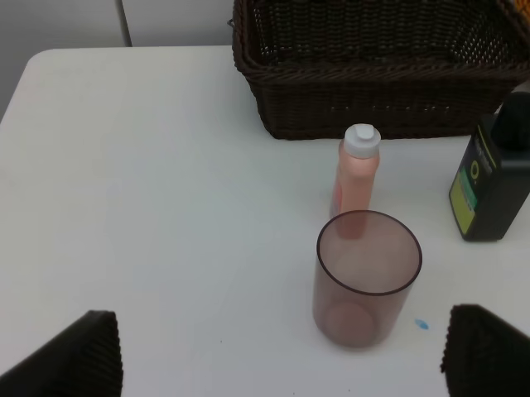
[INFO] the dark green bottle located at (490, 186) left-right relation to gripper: right
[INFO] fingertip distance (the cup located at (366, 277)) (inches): 12
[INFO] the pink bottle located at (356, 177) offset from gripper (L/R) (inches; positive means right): 3
